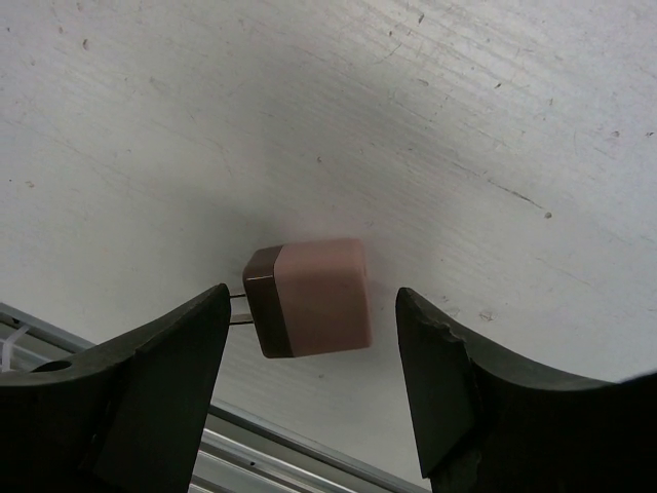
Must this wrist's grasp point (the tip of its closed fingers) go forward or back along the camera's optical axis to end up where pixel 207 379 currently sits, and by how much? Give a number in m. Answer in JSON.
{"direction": "back", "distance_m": 0.024}

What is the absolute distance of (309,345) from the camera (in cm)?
15.3

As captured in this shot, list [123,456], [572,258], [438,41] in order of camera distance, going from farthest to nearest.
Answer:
[572,258], [438,41], [123,456]

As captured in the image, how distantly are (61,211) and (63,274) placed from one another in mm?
32

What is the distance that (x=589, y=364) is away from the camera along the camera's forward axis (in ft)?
0.578

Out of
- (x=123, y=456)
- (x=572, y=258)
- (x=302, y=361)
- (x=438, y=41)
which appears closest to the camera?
(x=123, y=456)

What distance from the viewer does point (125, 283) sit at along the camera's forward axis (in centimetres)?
18.6

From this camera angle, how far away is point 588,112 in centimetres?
13.8

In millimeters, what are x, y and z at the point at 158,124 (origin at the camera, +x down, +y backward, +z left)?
(-50, -155, 66)

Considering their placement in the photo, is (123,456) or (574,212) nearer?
(123,456)

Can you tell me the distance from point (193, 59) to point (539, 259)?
6.02 inches

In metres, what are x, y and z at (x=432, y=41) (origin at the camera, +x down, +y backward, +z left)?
(-0.071, -0.135, -0.035)

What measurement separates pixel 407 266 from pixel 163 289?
11.0 centimetres

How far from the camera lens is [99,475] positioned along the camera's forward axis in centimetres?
7.1

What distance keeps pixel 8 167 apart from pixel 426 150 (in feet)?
0.570

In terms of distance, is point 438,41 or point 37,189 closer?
point 438,41

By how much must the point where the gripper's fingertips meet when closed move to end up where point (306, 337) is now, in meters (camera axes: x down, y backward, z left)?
(0.015, -0.003, 0.002)

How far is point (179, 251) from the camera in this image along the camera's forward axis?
0.176m

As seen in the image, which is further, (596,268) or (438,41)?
(596,268)

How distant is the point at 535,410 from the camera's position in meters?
0.051

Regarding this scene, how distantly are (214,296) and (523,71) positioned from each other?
0.129 metres

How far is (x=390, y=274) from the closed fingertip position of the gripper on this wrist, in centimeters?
3.9

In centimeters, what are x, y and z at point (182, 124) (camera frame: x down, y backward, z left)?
(-4.9, -15.4, 5.7)

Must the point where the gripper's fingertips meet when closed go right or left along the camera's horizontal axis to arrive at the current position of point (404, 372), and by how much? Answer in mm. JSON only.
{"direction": "right", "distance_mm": 32}

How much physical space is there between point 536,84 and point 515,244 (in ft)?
0.194

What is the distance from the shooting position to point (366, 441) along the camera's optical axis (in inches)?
8.17

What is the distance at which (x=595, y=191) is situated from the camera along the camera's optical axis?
0.148m
